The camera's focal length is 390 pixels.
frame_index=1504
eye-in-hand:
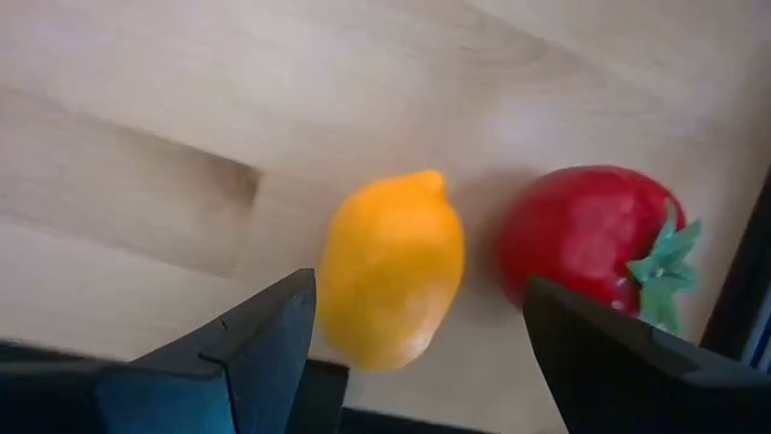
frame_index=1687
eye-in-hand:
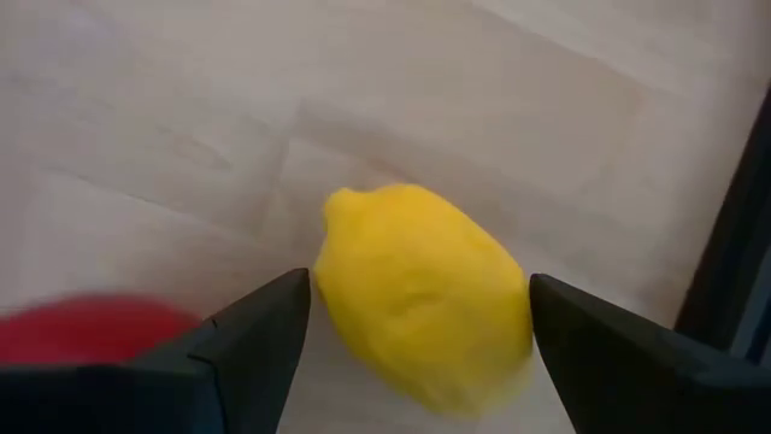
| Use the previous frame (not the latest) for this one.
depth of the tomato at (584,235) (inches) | 5 |
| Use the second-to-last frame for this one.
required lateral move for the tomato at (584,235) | right |
